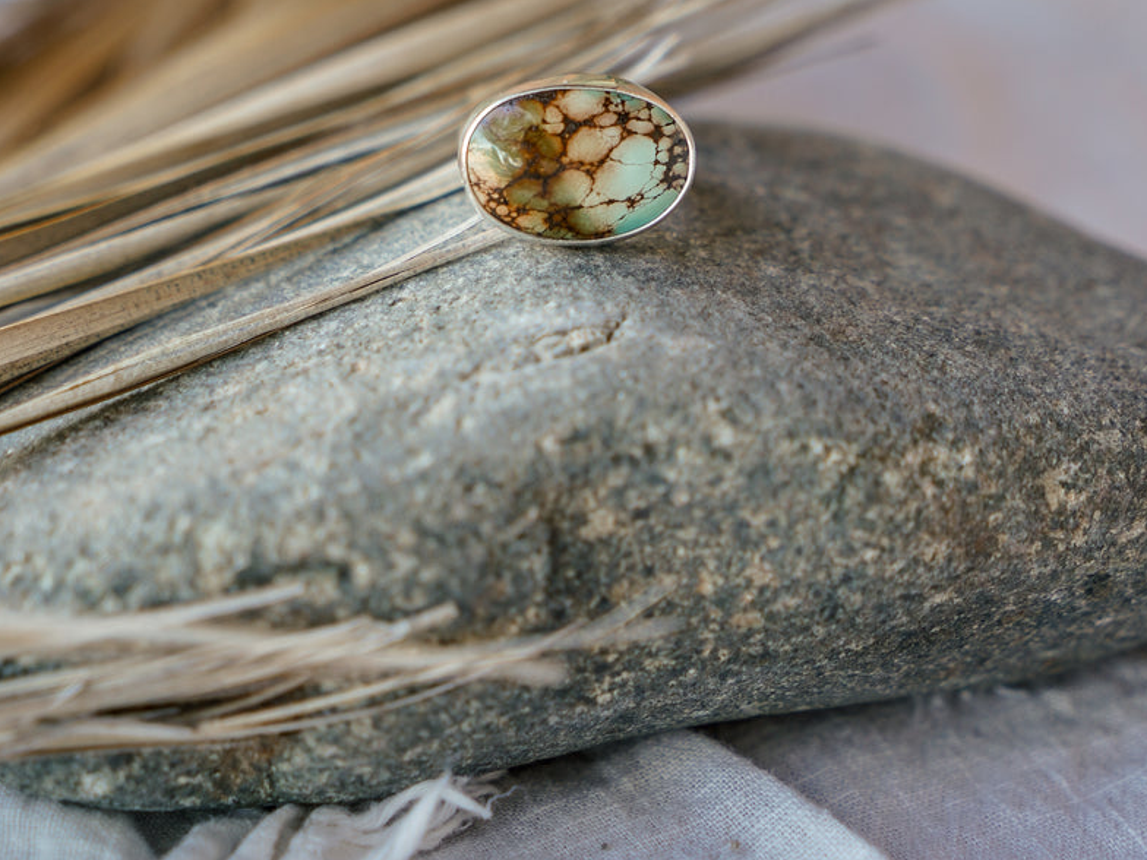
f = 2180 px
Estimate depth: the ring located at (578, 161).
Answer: 16.5 centimeters
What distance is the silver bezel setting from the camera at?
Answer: 16.6 centimeters
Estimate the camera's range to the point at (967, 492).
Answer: 15.6 centimeters
